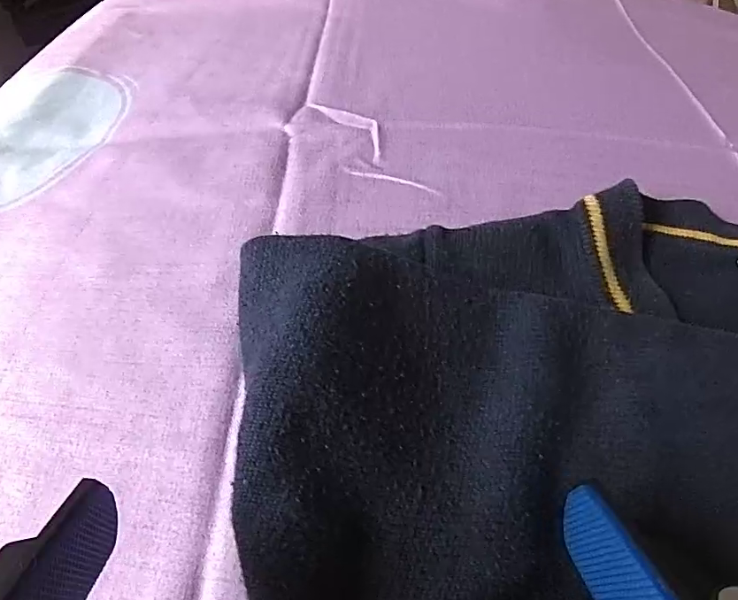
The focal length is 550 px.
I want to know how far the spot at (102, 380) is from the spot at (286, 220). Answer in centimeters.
9.4 cm
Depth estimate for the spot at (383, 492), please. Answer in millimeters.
126 mm
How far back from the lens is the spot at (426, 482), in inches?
5.0 in
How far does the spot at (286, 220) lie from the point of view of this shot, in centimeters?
21.4 cm
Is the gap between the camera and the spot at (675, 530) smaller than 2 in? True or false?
False
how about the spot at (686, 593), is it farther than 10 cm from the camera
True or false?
False
